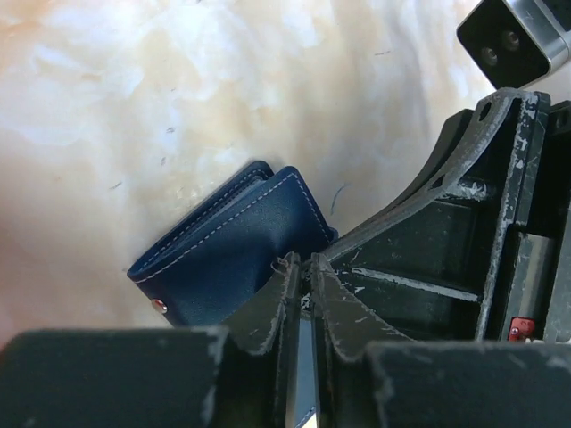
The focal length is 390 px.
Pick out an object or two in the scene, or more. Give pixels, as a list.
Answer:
- pale bluish-grey strip [305, 374]

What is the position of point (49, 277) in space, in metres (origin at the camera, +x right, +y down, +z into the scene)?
(-0.079, 0.021, 0.132)

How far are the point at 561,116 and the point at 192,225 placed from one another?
0.462ft

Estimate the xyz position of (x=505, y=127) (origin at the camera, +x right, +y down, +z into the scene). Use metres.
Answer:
(0.080, -0.032, 0.135)

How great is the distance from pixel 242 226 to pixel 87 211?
5.6 centimetres

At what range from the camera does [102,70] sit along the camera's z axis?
13.7 cm

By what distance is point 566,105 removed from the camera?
13.0 cm

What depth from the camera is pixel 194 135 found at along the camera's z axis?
157 millimetres

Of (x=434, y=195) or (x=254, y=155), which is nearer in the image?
(x=434, y=195)

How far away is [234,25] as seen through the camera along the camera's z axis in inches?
6.40

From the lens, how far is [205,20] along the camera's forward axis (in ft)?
0.51

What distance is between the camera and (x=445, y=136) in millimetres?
172

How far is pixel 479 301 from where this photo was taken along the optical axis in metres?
0.13

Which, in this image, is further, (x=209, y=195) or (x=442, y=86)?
(x=442, y=86)

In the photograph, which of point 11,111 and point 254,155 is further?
point 254,155

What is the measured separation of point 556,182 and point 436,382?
0.423ft

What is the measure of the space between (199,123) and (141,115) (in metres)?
0.02

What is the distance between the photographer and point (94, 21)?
0.14m
